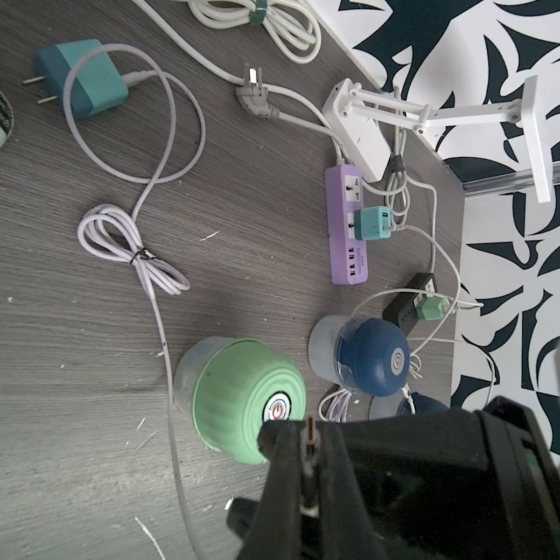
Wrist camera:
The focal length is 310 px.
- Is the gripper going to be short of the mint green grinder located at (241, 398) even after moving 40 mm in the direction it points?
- Yes.
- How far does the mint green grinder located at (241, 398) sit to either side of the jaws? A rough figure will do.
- Left 2 in.
